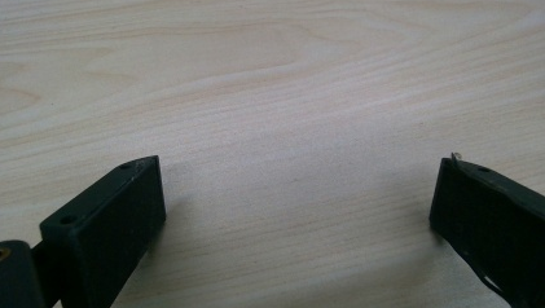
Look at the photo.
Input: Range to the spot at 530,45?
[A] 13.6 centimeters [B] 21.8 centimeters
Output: A
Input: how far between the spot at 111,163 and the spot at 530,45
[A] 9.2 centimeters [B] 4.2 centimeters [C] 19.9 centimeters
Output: C
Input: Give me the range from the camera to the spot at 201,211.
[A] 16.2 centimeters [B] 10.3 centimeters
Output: B
